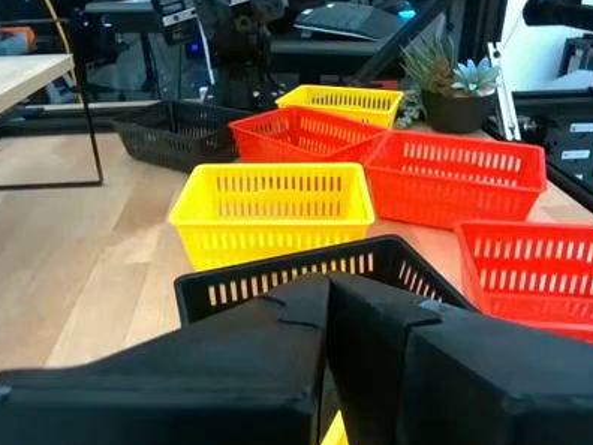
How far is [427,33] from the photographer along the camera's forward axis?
2.295 ft

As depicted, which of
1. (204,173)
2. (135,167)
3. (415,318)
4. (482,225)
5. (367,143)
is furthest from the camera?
(135,167)

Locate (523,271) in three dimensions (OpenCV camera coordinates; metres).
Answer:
(0.164, 0.036, 0.356)

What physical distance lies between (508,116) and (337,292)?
2.213ft

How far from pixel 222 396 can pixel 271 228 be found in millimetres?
304

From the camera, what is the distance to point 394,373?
0.066 metres

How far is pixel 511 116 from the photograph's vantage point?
26.65 inches

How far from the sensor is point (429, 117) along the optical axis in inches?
27.56

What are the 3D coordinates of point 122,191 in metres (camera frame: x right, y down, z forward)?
(-0.194, -0.035, 0.530)

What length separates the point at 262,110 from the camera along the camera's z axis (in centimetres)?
70.4

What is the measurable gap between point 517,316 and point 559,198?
0.236 metres

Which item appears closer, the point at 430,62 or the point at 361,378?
the point at 361,378

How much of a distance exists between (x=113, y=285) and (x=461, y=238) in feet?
0.863

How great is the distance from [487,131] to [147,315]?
1.829 feet

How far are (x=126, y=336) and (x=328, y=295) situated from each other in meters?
0.274

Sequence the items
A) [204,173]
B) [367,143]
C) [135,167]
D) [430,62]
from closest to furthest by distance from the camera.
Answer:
[204,173]
[367,143]
[135,167]
[430,62]

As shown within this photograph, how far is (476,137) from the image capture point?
68.1 centimetres

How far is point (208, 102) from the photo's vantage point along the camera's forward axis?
0.721 m

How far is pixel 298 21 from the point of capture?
1.004 m

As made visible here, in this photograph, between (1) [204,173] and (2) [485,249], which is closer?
(2) [485,249]

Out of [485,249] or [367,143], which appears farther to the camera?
[367,143]

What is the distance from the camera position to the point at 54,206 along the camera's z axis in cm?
49.8

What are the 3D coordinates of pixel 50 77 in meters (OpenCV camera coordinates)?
(-0.220, -0.130, 0.422)
